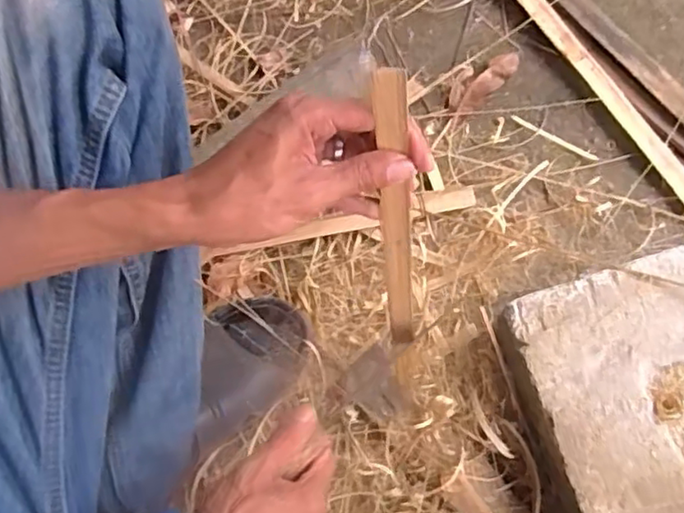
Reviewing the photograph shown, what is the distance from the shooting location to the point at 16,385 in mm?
399

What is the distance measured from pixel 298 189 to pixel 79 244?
0.12 m

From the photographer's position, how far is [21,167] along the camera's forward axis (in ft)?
1.25

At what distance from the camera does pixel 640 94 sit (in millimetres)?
668

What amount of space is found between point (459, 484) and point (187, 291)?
0.29 meters

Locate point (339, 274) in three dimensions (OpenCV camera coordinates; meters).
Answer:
(0.000, 0.020, 0.661)

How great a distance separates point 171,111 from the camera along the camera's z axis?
44.2 cm

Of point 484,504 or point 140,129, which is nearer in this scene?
point 140,129

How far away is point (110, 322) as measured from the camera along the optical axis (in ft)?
1.40

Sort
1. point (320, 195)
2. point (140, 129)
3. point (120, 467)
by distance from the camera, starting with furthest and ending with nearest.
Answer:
point (120, 467)
point (140, 129)
point (320, 195)

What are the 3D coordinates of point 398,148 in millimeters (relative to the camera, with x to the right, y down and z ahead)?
(34, -63, 376)

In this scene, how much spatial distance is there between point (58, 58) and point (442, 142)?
417 millimetres

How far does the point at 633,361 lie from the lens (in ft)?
1.72

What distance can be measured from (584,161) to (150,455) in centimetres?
50.9

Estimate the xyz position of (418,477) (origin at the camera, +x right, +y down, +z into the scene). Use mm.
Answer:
(71, 200, 577)

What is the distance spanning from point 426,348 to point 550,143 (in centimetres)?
26.2

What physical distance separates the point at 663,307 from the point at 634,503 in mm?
163

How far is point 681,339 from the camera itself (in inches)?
20.59

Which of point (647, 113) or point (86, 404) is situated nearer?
point (86, 404)

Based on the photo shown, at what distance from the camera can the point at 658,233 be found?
0.64m

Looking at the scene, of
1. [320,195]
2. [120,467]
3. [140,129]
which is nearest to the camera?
[320,195]

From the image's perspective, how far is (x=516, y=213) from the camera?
66.2cm
